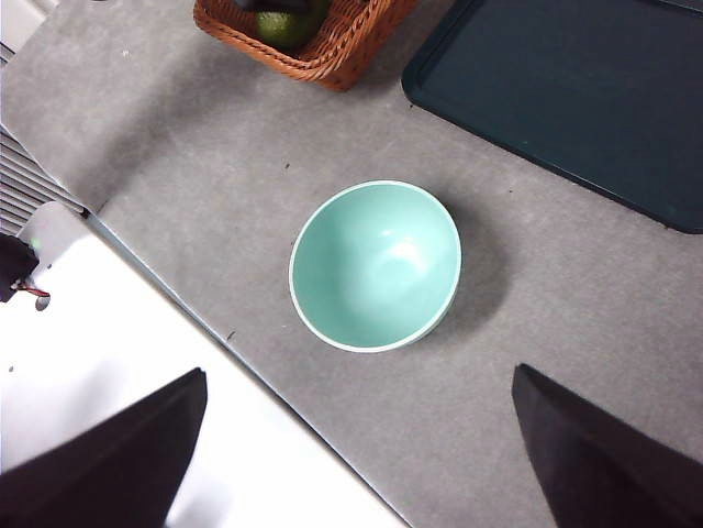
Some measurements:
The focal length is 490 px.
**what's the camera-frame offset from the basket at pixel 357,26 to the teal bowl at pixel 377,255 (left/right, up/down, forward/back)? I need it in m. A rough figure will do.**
0.02 meters to the right, 0.18 meters down, 0.01 meters back

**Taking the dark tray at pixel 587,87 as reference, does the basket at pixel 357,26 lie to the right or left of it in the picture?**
Left

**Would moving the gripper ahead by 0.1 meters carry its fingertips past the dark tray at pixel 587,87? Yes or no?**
No

